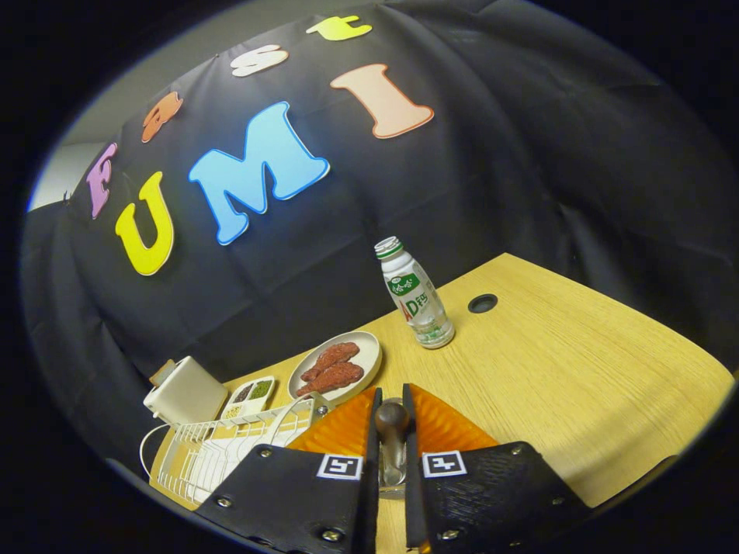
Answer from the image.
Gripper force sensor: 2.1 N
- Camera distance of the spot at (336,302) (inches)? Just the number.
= 23.7
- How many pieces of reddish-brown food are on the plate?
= Two pieces
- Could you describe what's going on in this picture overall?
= A gripper with two orange fingers reaches over a light wooden table holding a bottle, a plate of food, a white wire rack and a few other items. Behind the table hangs a dark cloth decorated with colourful cut-out letters.
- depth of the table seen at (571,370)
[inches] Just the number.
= 7.4
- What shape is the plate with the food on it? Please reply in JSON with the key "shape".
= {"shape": "round"}
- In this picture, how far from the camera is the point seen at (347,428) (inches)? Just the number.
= 3.6
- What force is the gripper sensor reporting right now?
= 2.1 N
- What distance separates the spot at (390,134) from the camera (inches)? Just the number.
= 19.8
